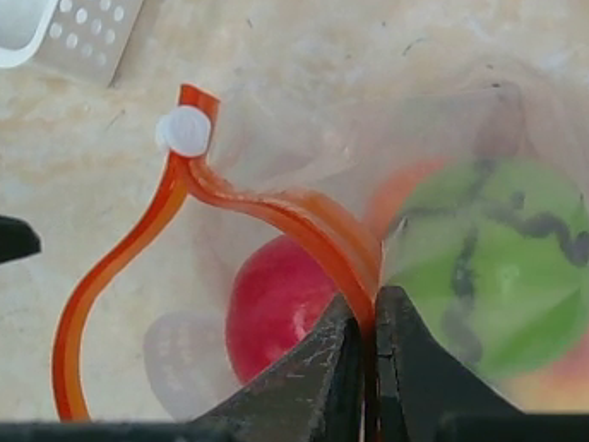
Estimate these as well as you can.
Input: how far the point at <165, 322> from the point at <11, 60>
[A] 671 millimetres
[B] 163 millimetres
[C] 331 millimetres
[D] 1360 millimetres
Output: B
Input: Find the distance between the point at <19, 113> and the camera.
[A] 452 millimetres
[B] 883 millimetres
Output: A
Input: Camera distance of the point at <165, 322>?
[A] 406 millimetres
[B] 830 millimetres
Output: A
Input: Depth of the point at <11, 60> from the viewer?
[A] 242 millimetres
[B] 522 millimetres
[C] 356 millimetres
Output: C
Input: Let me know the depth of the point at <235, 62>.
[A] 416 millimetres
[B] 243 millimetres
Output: A
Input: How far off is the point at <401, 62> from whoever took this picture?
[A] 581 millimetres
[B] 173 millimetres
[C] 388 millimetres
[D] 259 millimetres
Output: C
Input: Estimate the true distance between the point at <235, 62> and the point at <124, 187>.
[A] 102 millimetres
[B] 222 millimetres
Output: A
